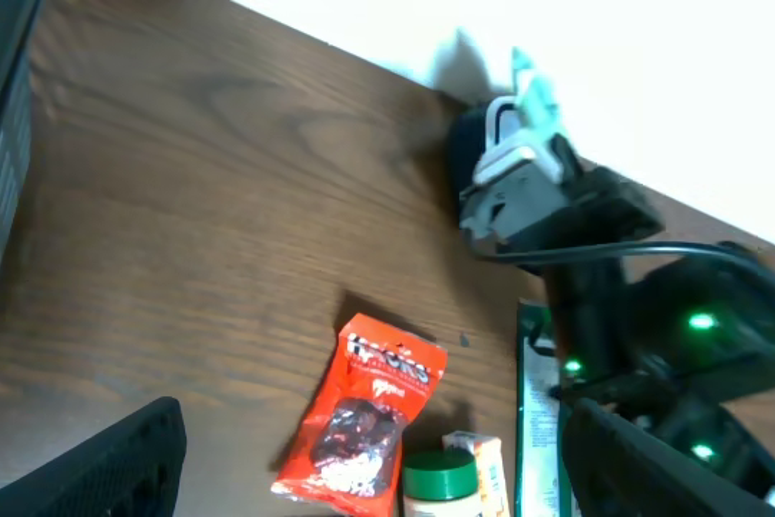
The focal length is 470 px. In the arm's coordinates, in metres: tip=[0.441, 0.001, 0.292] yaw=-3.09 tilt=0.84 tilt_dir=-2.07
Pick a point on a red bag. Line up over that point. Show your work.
Red bag: pixel (340, 473)
Going straight down, the gripper lands at: (167, 381)
Error right in the picture ≈ 0.132 m
Error up in the picture ≈ -0.070 m
Picture right, in the arm's axes = (cos(yaw), sin(yaw)) = (cos(-3.09), sin(-3.09)) = (-0.999, -0.052)
Picture up, in the arm's axes = (-sin(yaw), cos(yaw)) = (0.052, -0.999)
Move = error right · picture right + error up · picture up = 0.132 · (-0.999, -0.052) + (-0.070) · (0.052, -0.999) = (-0.136, 0.063) m
Goal = tip + move = (0.441, 0.001) + (-0.136, 0.063) = (0.305, 0.064) m
Length of the move = √((-0.136)² + 0.063²) = 0.150 m
Lined up to begin with (within 0.02 m)? 0.150 ≥ 0.02, so no
